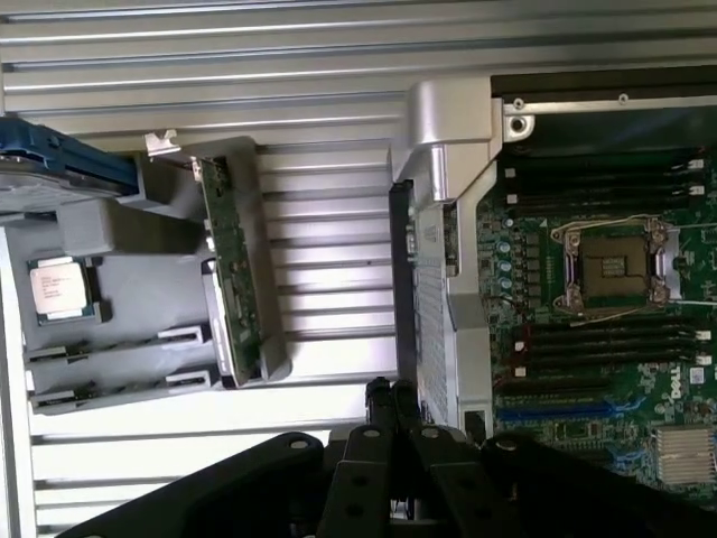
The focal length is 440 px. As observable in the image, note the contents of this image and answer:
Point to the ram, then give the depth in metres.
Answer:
[185, 379], 0.350 metres

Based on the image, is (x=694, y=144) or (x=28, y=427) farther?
(x=28, y=427)

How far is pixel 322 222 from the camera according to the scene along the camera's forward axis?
0.374 meters

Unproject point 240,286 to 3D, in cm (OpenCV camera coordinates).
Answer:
(-8.6, 0.9, 32.4)

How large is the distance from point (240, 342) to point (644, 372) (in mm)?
327

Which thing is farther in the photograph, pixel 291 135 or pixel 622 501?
pixel 291 135

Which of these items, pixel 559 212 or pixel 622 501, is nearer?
pixel 622 501

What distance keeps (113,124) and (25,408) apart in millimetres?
257

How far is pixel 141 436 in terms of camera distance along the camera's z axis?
0.381 m

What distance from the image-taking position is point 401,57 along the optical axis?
14.46 inches

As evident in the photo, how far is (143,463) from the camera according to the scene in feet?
1.245

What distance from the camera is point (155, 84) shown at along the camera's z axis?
371mm

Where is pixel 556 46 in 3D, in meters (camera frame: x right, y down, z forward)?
(0.166, -0.190, 0.365)

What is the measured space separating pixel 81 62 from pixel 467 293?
37.9cm

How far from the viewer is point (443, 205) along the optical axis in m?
0.224

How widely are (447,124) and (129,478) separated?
1.270ft

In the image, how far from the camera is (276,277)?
0.376 meters

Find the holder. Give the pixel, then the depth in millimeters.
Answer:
(124, 325), 367 millimeters

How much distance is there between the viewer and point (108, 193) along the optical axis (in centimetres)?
31.6
